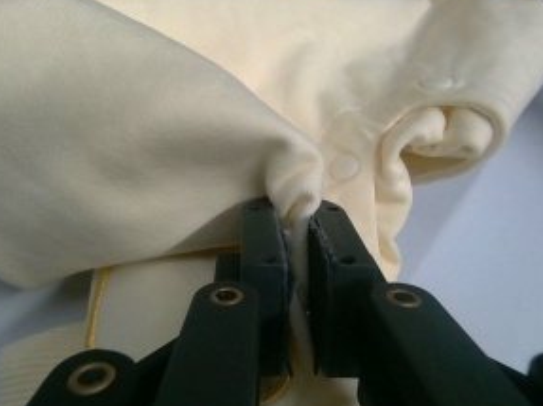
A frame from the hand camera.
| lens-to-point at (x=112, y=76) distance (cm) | 8.7 |
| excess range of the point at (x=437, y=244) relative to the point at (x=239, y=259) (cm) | 10.3 |
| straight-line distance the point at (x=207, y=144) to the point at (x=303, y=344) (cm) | 5.0 |
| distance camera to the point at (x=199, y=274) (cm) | 11.3 |
